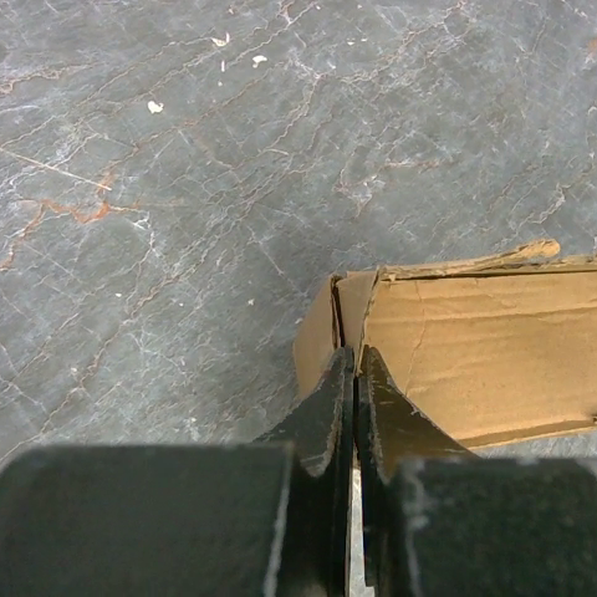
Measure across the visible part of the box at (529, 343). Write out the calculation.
True size ≈ 6.4 cm
Endpoints: (515, 250), (543, 435)
Size in pixels = √((543 − 515)² + (435 − 250)²) = 187 px
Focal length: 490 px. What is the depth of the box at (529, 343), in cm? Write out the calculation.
Distance from the camera = focal length × true size ÷ size in pixels = 490 × 6.4 ÷ 187 = 16.8 cm
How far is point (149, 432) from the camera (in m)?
0.221
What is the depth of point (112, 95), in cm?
26.4
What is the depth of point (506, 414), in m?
0.164
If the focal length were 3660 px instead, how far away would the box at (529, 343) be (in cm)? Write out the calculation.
Distance from the camera = focal length × true size ÷ size in pixels = 3660 × 6.4 ÷ 187 = 125.3 cm
